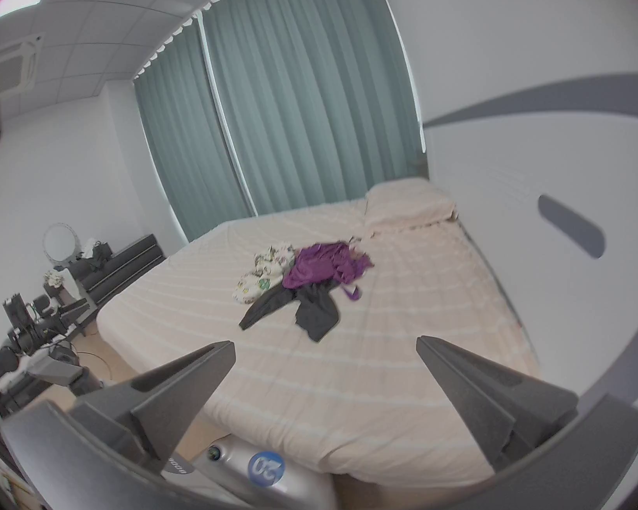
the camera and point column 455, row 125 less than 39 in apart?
Yes
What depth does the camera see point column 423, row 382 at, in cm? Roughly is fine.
About 31 cm
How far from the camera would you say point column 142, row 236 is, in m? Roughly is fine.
About 2.39 m
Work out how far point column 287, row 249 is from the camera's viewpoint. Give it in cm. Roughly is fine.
About 77 cm
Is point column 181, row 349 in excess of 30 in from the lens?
No
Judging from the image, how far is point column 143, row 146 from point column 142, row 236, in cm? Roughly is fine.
About 133 cm
